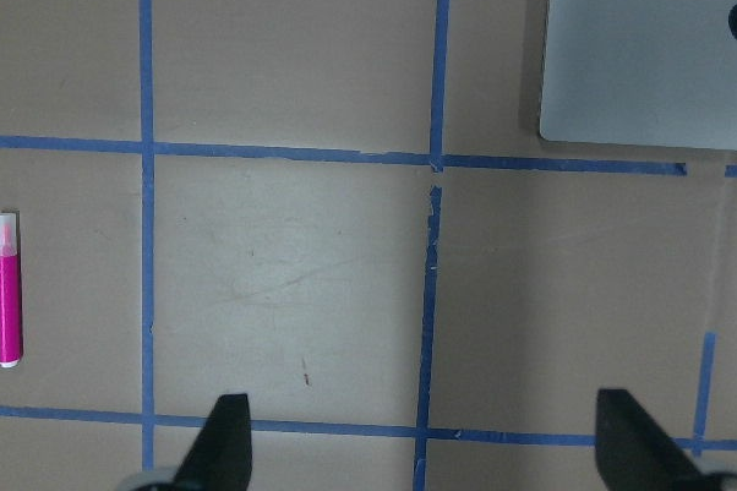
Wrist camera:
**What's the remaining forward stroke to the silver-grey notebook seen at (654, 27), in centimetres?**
I'd say 31 centimetres.

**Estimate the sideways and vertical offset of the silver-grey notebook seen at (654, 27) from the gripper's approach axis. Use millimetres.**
Go 205 millimetres to the right and 159 millimetres up.

